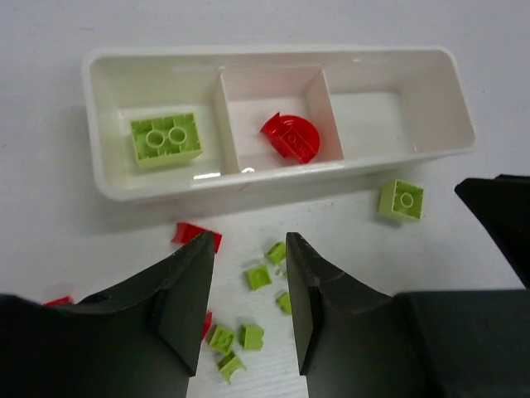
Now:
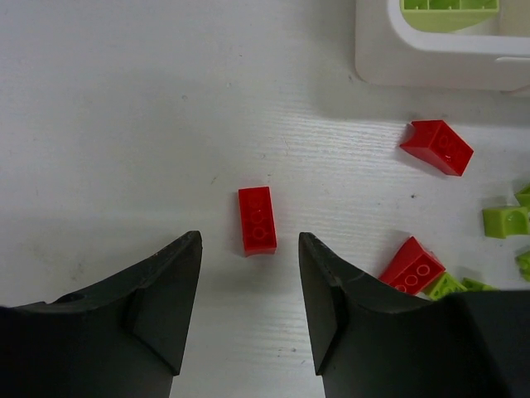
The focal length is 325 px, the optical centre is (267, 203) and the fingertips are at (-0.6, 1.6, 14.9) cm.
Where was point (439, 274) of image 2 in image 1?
[210, 328]
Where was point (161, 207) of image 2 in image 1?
out of view
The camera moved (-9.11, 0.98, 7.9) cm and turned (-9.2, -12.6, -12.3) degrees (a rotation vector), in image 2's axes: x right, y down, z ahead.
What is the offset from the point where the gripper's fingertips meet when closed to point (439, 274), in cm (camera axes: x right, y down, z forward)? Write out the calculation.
Same point in image 1: (210, 328)
Lens distortion: small
Without the rotation = (210, 328) rotated by (9.2, 12.6, 12.3) degrees = (264, 263)
Disparity in x = 264 − 439 = -175 px
Pixels from centre = 264 − 267 = -3 px
Depth = (focal length × move right − pixels from centre × move ahead) ÷ disparity = (325 × (-9.11) − (-3) × 7.9) ÷ (-175) = (-2960.75 − (-23.7)) ÷ (-175) = -2937.05 ÷ (-175) = 16.8 cm
Right of the camera = (x − centre x) × depth ÷ focal length = (439 − 267) × 16.8 ÷ 325 = 8.9 cm
Down from the camera = (y − centre y) × depth ÷ focal length = (274 − 203) × 16.8 ÷ 325 = 3.7 cm
Offset = (right, down, depth) − fingertips = (8.9, 3.7, 16.8) − (-0.6, 1.6, 14.9) = (9.5, 2.1, 1.9) cm
Is that point where the fingertips would close? no
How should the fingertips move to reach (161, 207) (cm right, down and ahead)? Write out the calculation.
Same point in image 1: out of view, so can't triangulate
Depth ≈ 16.8 cm
Right of the camera = (x − centre x) × depth ÷ focal length = (161 − 267) × 16.8 ÷ 325 = -5.5 cm
Down from the camera = (y − centre y) × depth ÷ focal length = (207 − 203) × 16.8 ÷ 325 = 0.2 cm
Offset = (right, down, depth) − fingertips = (-5.5, 0.2, 16.8) − (-0.6, 1.6, 14.9) = (-4.9, -1.4, 1.9) cm
Is that point where the fingertips would close? no
